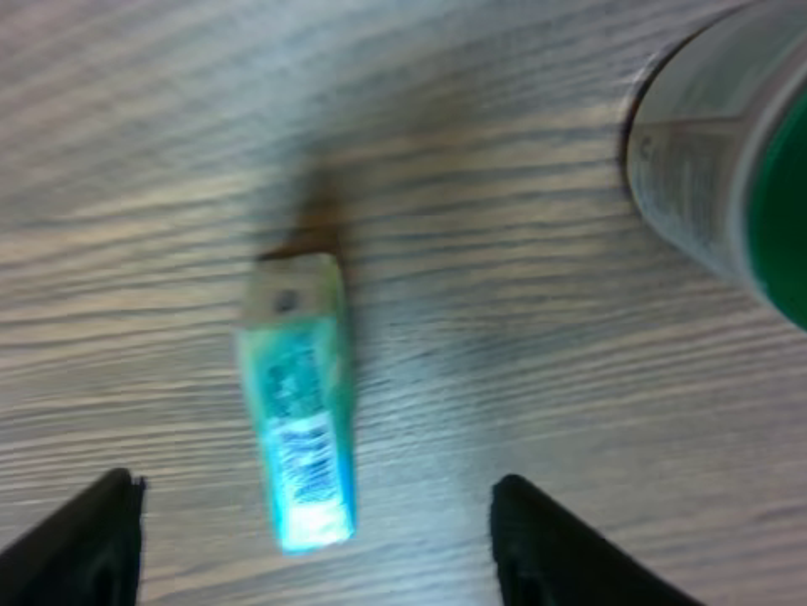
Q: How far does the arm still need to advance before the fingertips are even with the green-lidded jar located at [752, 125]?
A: 35 millimeters
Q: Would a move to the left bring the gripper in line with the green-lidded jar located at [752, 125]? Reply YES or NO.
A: NO
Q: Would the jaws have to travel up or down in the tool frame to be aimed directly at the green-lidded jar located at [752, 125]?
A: up
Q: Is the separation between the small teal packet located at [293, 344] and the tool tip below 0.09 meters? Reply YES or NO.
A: YES
